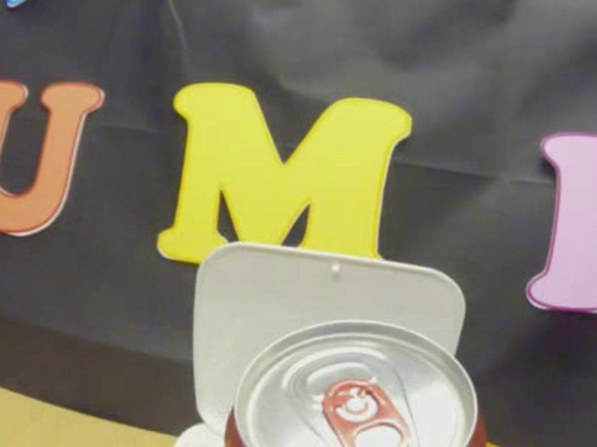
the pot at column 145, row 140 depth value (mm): Not found
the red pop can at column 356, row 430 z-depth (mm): 90
